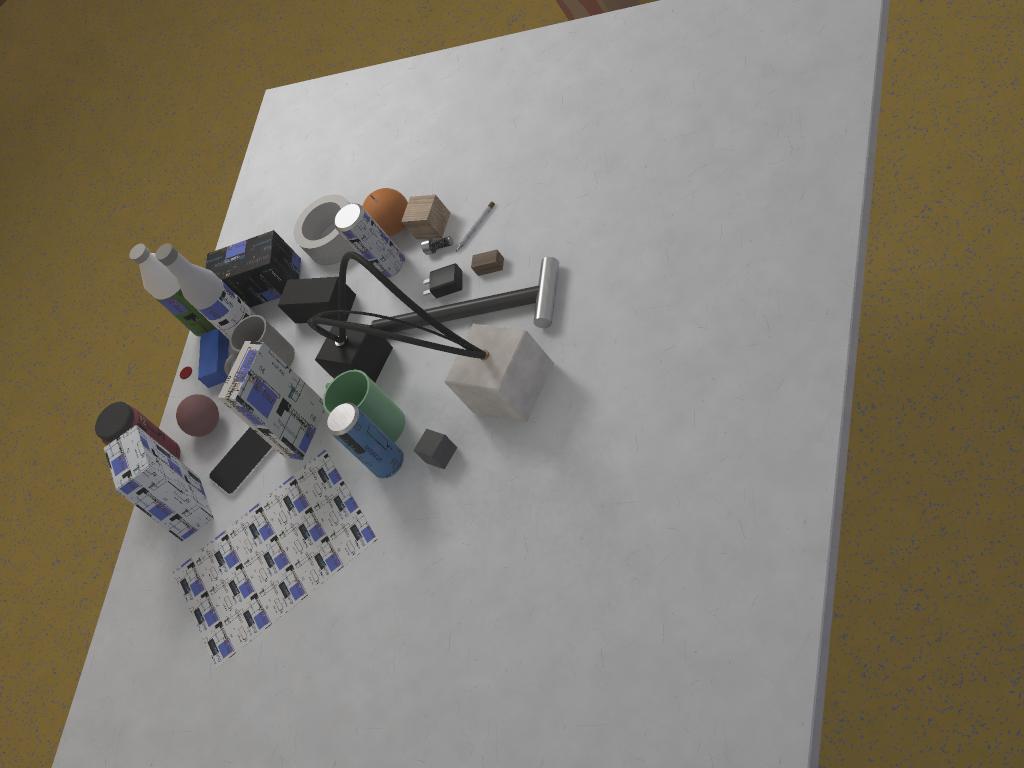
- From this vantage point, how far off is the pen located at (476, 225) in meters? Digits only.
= 2.80
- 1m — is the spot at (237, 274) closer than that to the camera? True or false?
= false
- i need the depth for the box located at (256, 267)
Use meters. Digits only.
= 2.88
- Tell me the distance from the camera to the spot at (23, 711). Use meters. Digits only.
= 3.93
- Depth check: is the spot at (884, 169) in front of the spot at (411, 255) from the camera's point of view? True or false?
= false
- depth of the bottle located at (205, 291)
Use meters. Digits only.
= 2.81
